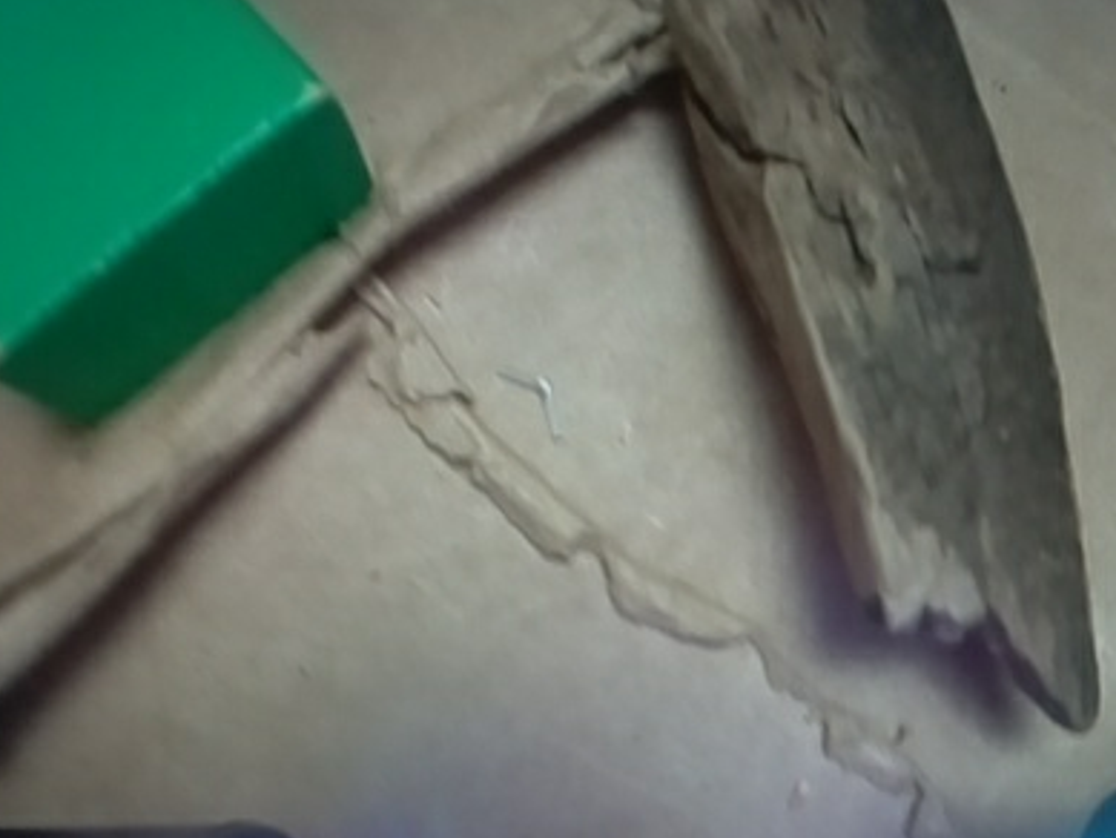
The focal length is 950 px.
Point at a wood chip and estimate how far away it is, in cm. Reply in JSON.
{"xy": [910, 285], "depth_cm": 7.1}
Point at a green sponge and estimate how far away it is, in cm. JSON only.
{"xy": [50, 110], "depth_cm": 6.1}
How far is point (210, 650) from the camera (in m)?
0.076
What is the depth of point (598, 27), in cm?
8.0
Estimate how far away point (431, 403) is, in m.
0.079
